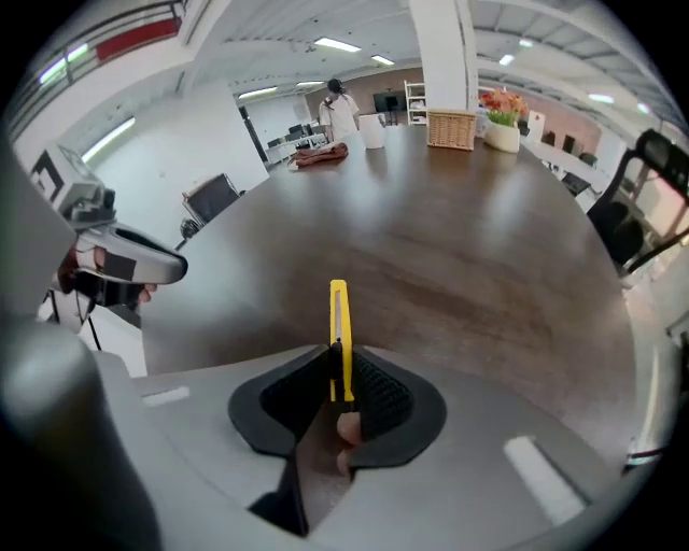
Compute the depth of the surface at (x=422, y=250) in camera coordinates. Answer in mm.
It's about 139 millimeters away.
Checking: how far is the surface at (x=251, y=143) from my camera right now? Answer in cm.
That's 267.1 centimeters.
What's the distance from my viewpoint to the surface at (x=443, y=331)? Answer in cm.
Maybe 9.4 centimeters.
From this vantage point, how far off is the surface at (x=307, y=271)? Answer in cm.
Approximately 15.4 centimeters.
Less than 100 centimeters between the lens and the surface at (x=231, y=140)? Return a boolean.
False
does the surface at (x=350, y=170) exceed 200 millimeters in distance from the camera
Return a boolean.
True
